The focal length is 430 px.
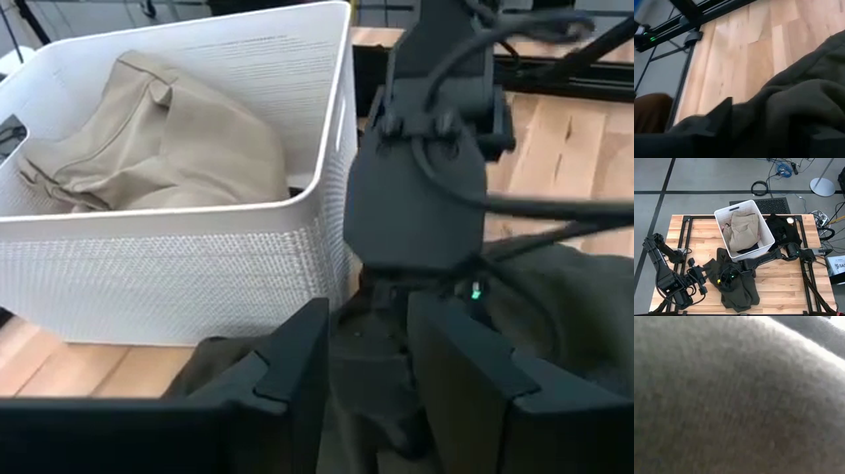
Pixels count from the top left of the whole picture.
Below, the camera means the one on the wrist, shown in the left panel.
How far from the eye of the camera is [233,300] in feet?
1.154

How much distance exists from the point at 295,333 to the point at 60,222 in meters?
0.265

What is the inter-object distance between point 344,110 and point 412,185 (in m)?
0.211

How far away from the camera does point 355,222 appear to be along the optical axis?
18.8 cm

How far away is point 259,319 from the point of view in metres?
0.377

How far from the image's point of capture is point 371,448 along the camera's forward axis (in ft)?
0.910

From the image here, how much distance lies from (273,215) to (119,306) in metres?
0.210

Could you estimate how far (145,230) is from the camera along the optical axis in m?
0.283

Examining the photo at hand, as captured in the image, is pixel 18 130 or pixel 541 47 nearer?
pixel 18 130

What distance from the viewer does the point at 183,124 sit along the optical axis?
38.9cm

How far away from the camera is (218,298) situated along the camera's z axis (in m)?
0.352

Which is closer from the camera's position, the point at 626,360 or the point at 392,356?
the point at 392,356

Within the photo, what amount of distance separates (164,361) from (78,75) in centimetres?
36.1

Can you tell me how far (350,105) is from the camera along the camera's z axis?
0.431m

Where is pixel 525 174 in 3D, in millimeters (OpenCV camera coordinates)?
(262, -79, 532)

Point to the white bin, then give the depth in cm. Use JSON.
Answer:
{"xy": [164, 251], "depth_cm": 30.0}

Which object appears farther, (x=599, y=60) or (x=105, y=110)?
(x=599, y=60)

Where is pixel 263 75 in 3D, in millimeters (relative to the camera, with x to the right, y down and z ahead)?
(-61, -186, 494)
